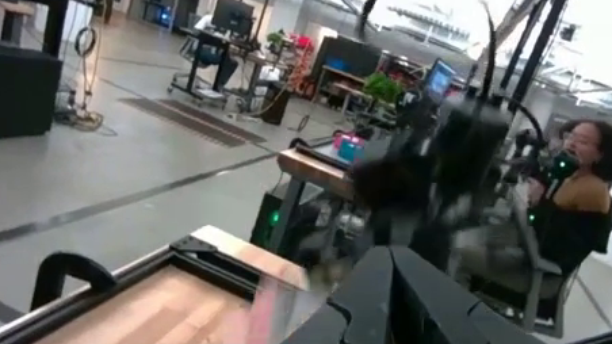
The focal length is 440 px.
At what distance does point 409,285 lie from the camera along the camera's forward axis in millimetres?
81

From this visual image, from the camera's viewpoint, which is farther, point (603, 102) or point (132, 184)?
point (603, 102)

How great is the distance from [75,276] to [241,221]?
2.424 metres

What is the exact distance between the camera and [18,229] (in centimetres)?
219.3

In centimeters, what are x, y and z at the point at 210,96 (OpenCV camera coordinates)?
(-117.8, -94.2, 575.4)

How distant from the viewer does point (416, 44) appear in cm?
502.9

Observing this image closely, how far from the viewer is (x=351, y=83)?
5.305m

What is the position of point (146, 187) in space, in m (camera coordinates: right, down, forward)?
(-1.051, 0.108, 3.070)

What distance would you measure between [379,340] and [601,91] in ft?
18.419

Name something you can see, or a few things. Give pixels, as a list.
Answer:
- person (584, 168)

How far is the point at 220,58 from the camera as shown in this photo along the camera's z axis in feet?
18.609

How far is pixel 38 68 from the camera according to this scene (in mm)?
3156

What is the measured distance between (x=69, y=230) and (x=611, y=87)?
5.180m

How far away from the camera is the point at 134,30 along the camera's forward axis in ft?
19.855

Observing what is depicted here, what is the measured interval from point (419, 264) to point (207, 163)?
3923 millimetres

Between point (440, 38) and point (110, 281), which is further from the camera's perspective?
point (440, 38)

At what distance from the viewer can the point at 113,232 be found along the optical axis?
242.7 cm

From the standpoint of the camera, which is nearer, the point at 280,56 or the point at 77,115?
the point at 77,115
